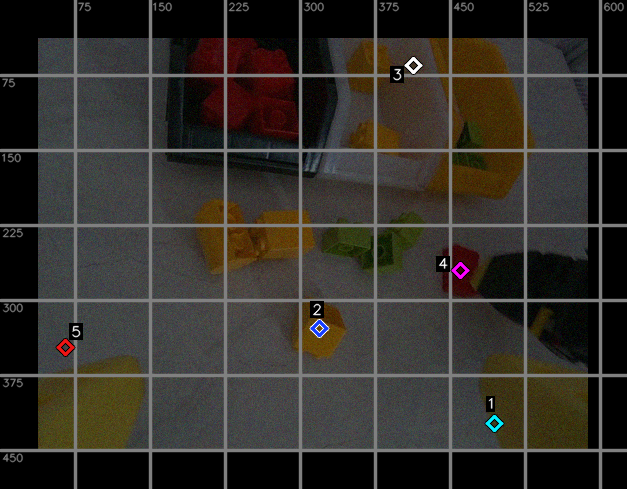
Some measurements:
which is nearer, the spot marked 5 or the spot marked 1 the spot marked 1
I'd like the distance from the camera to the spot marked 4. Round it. 0.34 m
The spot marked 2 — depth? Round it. 0.25 m
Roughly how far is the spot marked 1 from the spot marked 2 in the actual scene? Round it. 0.17 m
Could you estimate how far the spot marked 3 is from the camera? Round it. 0.34 m
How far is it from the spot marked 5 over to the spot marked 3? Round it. 0.38 m
